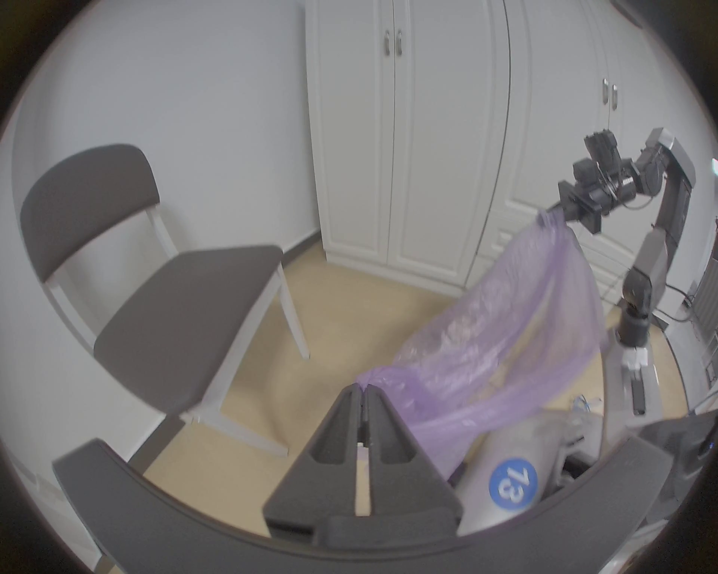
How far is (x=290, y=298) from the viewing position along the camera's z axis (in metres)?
0.524

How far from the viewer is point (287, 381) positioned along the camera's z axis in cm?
60.3

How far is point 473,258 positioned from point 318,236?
3.426 ft

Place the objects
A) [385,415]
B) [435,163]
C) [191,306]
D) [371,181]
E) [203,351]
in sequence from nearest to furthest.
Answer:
1. [385,415]
2. [203,351]
3. [191,306]
4. [435,163]
5. [371,181]

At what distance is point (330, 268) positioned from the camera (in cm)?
113.7

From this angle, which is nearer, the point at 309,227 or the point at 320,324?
the point at 320,324

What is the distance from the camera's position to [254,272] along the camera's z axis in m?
0.332

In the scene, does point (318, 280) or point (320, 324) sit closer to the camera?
point (320, 324)

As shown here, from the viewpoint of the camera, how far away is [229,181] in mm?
672

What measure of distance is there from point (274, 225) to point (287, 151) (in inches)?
16.69

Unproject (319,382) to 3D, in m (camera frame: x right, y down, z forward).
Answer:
(-0.129, 0.318, 0.605)

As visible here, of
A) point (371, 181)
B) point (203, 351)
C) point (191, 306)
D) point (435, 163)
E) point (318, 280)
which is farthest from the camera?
point (318, 280)

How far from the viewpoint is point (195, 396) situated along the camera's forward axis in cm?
16.4

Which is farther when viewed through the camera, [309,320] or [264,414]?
[309,320]

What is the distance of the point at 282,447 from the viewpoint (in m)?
0.398

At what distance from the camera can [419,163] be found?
641mm

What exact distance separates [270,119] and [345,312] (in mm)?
1021

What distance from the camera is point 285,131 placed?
0.817m

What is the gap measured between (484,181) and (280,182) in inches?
38.05

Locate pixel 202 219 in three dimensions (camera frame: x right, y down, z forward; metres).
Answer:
(-0.629, -0.278, 0.623)

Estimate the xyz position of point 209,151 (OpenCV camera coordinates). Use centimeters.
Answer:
(-58.4, -53.8, 54.3)

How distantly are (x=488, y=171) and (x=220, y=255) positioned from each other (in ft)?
2.857

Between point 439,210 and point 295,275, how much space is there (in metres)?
0.827
